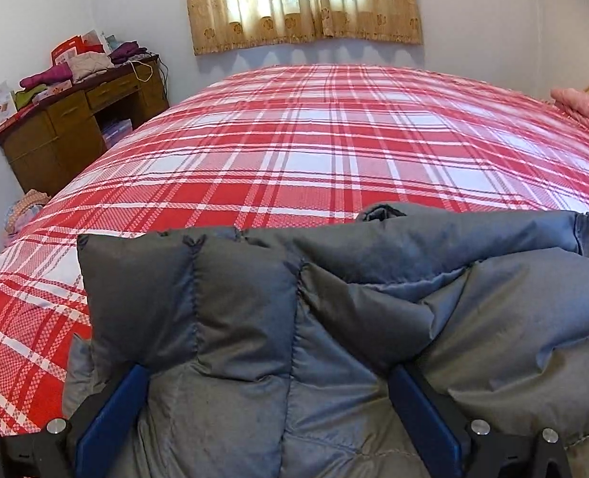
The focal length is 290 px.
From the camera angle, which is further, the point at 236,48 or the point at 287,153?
the point at 236,48

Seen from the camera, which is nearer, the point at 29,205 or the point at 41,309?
the point at 41,309

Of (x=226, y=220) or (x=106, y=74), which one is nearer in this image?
(x=226, y=220)

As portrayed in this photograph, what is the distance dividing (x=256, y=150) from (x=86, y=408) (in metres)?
0.285

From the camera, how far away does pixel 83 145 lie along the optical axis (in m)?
1.154

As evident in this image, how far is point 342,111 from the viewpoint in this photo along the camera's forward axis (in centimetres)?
40.5

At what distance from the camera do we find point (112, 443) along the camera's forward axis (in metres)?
0.063

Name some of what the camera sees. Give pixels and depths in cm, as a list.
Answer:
- red checked bedcover (311, 141): 31.4 cm
- grey puffer jacket (311, 331): 11.0 cm

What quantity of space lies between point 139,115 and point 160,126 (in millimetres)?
1507

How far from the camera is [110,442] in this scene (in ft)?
0.204

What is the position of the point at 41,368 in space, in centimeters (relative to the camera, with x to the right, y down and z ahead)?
(-14.6, 7.1, 11.3)

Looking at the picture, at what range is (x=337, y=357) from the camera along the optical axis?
4.18 inches

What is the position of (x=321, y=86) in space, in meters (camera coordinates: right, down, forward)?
(0.063, -0.330, 0.579)

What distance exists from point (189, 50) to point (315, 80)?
1.559 meters

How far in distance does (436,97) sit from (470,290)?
0.561m

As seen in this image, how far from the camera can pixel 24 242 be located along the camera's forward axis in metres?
0.224

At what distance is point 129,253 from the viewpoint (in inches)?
4.15

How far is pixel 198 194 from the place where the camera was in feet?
0.798
